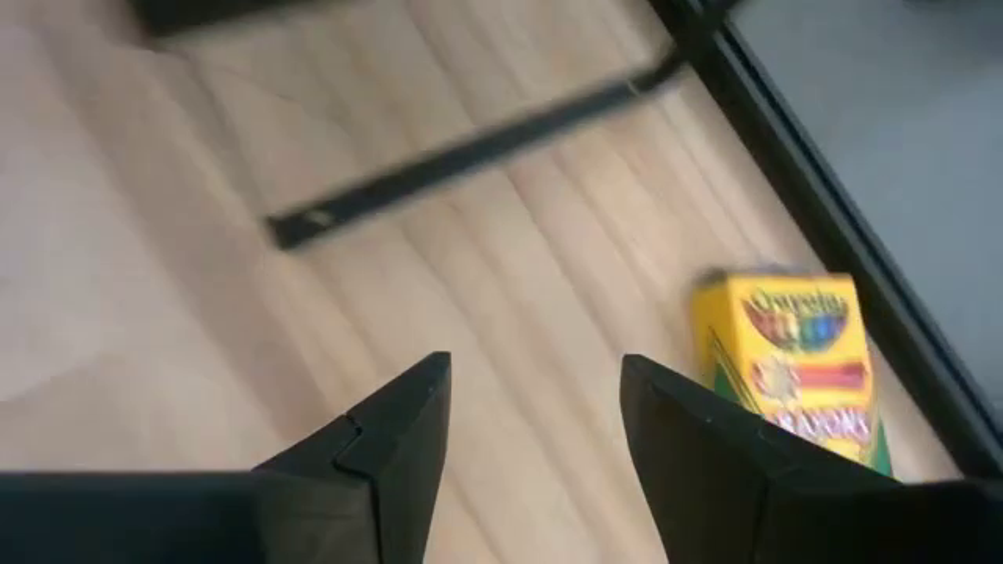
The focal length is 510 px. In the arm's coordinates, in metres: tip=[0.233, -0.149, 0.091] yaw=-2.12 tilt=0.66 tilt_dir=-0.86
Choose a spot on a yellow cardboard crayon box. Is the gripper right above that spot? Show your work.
Yellow cardboard crayon box: pixel (778, 323)
Going straight down, the gripper lands at: (463, 396)
Offset right in the picture ~ 0.135 m
Offset up in the picture ~ 0.032 m
Picture right, in the arm's axes = (cos(yaw), sin(yaw)) = (cos(-2.12), sin(-2.12)) = (-0.522, -0.853)
Picture up, in the arm's axes = (-sin(yaw), cos(yaw)) = (0.853, -0.522)
Move = offset right * picture right + offset up * picture up = 0.135 * (-0.522, -0.853) + 0.032 * (0.853, -0.522) = (-0.043, -0.132) m
New position = tip + move = (0.233, -0.149) + (-0.043, -0.132) = (0.190, -0.281) m
Length of the move = sqrt((-0.043)**2 + (-0.132)**2) = 0.139 m
Lined up (within 0.02 m)? 0.139 >= 0.02, so no
